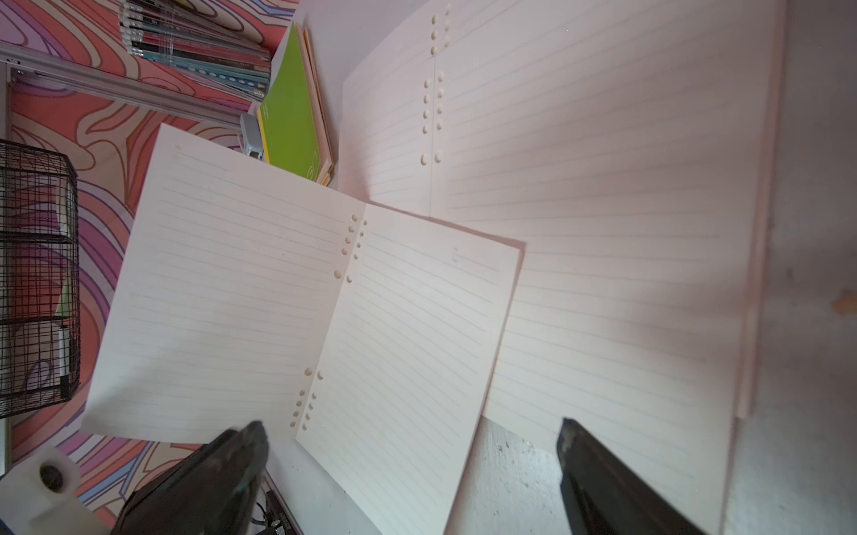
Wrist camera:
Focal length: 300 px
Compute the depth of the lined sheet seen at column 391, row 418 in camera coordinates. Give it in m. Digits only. 0.247
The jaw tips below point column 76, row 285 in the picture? yes
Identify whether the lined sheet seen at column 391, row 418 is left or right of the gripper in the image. left
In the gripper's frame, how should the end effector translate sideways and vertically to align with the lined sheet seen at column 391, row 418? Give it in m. left 0.022 / down 0.126
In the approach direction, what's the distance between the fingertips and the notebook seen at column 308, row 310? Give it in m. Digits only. 0.173
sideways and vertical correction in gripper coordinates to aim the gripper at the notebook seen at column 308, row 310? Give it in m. left 0.103 / down 0.073
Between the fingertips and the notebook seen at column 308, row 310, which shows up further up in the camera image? the notebook seen at column 308, row 310
